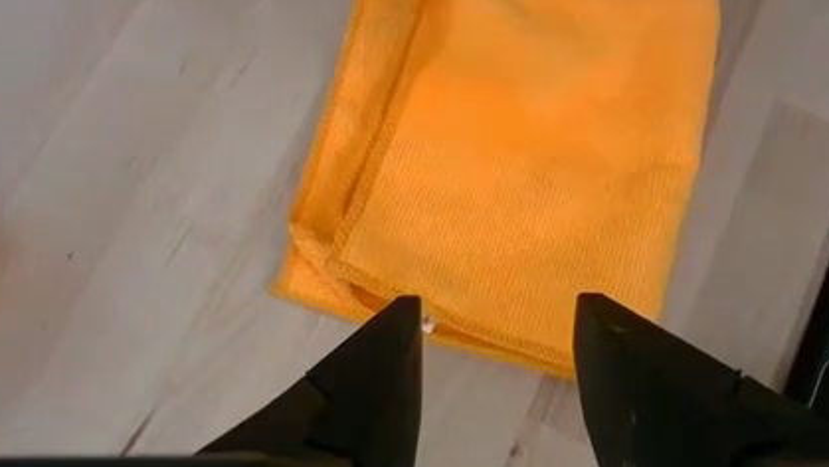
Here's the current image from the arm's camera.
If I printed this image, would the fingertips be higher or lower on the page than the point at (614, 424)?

Higher

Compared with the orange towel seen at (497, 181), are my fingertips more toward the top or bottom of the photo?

Bottom

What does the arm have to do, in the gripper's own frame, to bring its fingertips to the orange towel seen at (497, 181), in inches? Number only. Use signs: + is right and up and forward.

0.6, -1.0, 6.7

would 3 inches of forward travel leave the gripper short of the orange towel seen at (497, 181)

Yep

